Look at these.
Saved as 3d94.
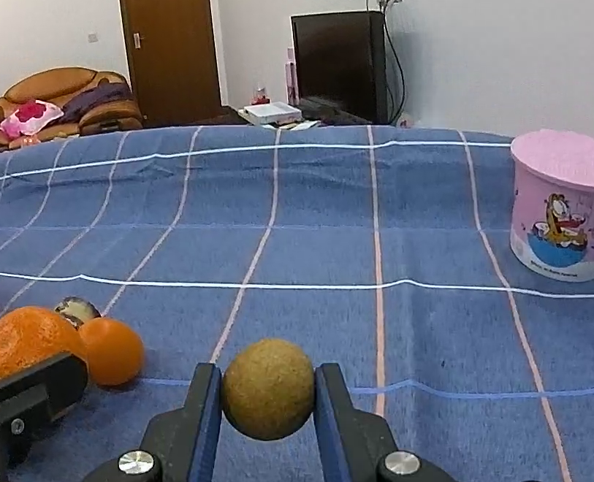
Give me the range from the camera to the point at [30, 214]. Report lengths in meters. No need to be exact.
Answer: 0.44 metres
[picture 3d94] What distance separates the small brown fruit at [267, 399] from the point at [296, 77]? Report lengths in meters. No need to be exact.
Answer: 2.26 metres
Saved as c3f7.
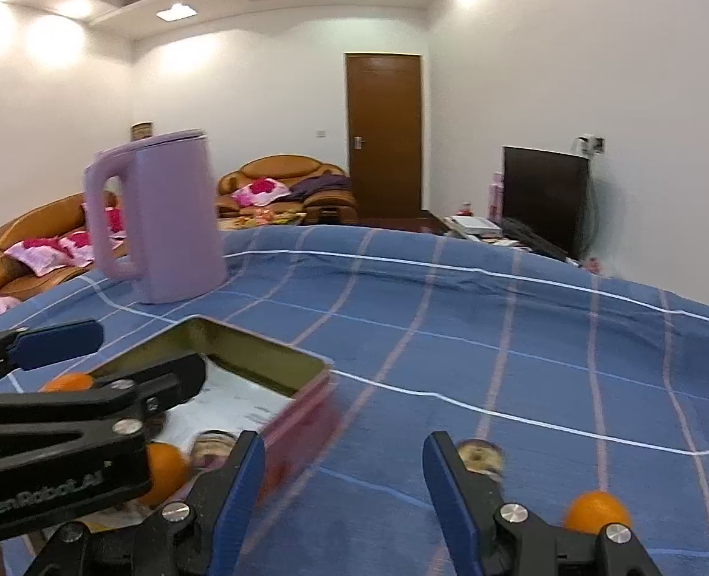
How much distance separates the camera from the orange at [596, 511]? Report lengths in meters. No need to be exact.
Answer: 0.13 metres
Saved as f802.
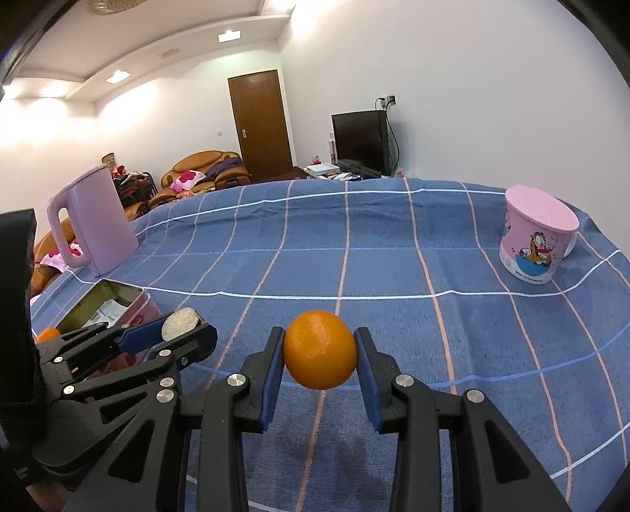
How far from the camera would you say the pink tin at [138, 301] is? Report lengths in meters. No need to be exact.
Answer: 0.19 metres
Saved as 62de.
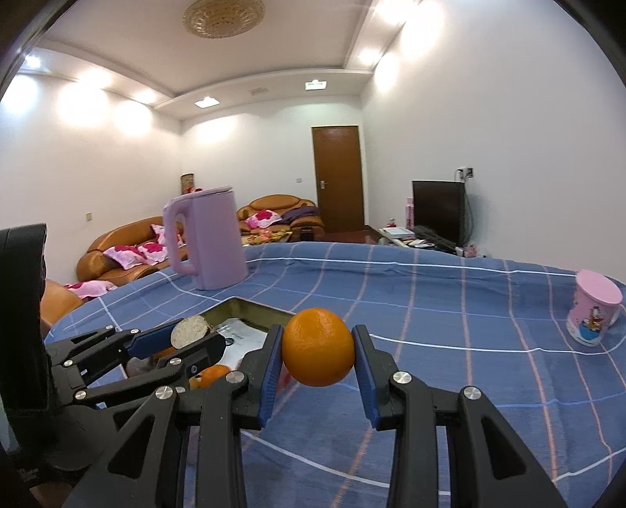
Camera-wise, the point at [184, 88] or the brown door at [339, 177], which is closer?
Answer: The point at [184, 88]
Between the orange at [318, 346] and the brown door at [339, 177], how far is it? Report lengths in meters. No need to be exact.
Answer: 4.48 metres
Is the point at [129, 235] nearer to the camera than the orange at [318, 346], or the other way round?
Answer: The orange at [318, 346]
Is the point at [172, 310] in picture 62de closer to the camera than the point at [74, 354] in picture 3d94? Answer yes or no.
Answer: No
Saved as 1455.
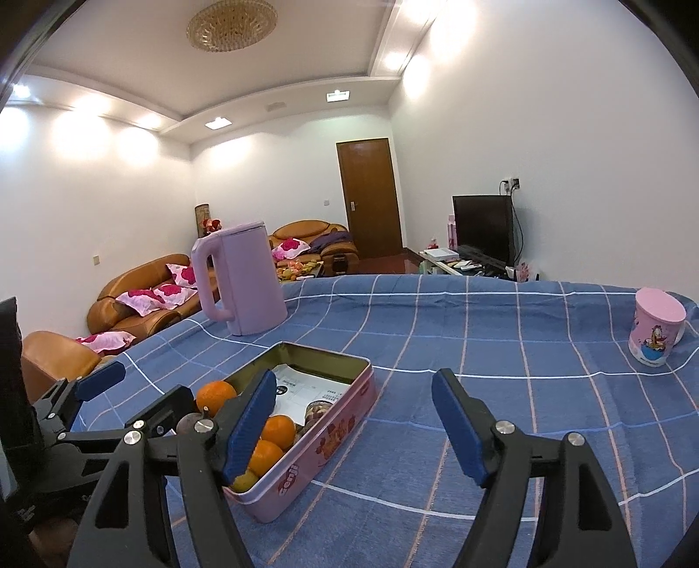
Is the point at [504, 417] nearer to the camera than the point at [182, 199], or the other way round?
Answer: The point at [504, 417]
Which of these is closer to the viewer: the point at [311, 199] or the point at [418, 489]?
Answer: The point at [418, 489]
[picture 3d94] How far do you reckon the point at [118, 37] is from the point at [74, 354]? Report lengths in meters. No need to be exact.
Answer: 4.44 metres
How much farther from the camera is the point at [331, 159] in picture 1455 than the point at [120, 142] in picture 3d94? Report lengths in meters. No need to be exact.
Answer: 3.51 metres
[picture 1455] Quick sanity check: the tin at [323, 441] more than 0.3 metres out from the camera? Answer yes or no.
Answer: No
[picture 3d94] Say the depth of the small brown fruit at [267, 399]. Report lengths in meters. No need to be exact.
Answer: 0.11 metres
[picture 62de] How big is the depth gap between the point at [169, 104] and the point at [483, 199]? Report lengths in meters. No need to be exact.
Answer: 1.56 metres
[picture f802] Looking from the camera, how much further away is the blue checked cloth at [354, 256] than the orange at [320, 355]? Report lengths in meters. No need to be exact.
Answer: 0.18 metres
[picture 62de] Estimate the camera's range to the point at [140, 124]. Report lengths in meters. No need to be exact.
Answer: 2.47 metres
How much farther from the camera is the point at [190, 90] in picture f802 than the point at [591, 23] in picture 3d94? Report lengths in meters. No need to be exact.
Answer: 2.01 metres
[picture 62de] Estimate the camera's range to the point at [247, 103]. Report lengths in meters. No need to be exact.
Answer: 3.63 metres
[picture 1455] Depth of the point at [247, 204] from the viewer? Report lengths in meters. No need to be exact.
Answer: 4.05 metres
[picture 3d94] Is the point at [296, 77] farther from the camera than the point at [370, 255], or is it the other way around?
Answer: The point at [296, 77]
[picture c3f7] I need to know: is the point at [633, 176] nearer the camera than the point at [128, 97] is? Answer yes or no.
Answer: Yes
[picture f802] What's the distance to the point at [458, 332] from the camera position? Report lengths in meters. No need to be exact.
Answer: 0.16 metres
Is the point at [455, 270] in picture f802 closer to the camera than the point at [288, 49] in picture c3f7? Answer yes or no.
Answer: Yes
